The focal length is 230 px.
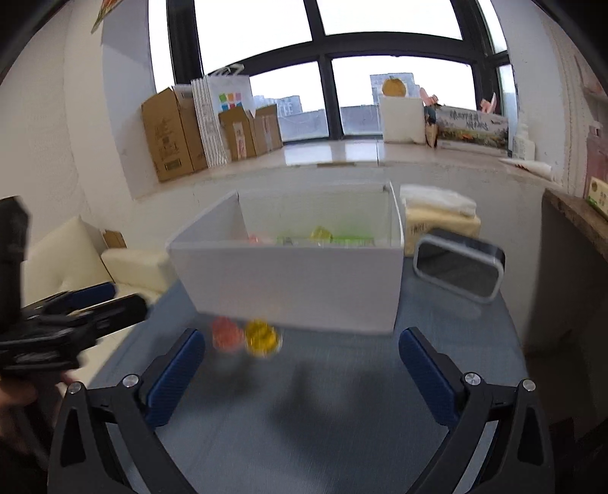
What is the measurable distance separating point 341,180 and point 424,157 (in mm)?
225

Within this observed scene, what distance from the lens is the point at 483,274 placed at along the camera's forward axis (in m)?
0.232

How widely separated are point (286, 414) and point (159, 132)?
102.4 centimetres

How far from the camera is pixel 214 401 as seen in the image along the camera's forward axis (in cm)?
20.6

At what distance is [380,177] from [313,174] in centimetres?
15.6

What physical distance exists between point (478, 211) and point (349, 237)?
342 millimetres

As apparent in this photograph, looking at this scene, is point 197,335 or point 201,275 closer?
point 197,335

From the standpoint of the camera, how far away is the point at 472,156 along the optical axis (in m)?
0.494

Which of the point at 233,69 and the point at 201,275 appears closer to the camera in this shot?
the point at 201,275

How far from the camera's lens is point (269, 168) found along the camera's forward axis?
54.0 cm

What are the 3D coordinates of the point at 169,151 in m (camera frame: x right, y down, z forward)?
(-0.531, -0.453, 0.764)

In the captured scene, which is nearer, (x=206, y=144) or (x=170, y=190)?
(x=170, y=190)

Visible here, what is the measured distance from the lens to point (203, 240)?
34.8 cm

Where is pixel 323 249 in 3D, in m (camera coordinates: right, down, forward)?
(0.020, -0.012, 0.205)

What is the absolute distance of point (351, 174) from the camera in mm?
490

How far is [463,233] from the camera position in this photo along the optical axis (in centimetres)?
29.9

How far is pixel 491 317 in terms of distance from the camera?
224 millimetres

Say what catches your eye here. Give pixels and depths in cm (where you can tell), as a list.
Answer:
- white paper bag [231, 86]: 75.9 cm
- windowsill [342, 154]
